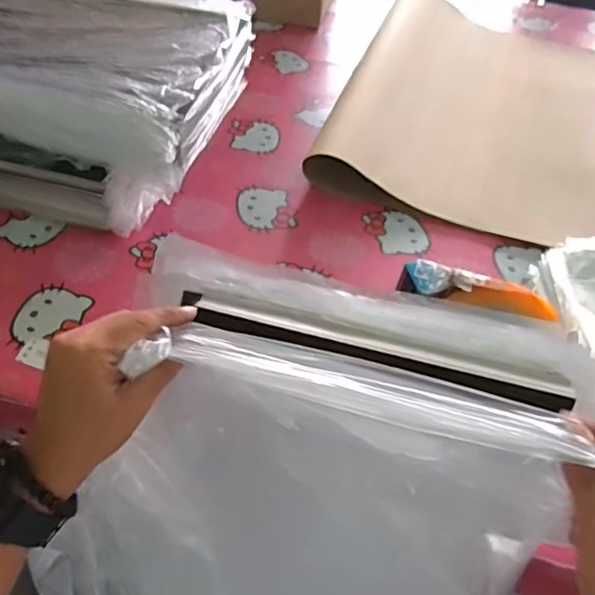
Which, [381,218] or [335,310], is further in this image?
[381,218]

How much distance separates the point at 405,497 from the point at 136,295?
225 millimetres

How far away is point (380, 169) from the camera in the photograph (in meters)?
0.74

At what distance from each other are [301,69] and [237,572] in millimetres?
793

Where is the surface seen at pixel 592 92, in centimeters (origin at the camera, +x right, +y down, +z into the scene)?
(47.6, -33.2, 99.1)

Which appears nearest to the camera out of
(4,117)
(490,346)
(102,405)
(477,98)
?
(102,405)

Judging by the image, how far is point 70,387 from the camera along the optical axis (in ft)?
1.03

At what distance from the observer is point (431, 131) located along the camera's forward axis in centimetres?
80.8

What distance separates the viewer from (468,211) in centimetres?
73.7

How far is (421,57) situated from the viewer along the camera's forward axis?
94.3 centimetres

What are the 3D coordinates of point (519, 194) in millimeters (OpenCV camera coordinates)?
(282, -131, 766)

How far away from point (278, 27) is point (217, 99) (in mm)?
439

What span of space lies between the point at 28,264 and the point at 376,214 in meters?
0.42

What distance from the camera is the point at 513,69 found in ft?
3.28

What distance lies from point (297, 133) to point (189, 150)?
22.3cm

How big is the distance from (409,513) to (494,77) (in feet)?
2.70

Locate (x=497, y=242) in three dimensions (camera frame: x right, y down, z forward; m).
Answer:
(0.238, -0.065, 0.715)

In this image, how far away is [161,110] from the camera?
22.99 inches

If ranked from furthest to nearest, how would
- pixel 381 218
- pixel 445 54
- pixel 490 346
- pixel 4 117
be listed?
pixel 445 54 > pixel 381 218 > pixel 4 117 > pixel 490 346

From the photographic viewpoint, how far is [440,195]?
2.434ft

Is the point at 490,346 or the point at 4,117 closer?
the point at 490,346

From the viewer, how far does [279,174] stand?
0.76 m

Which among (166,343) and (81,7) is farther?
(81,7)
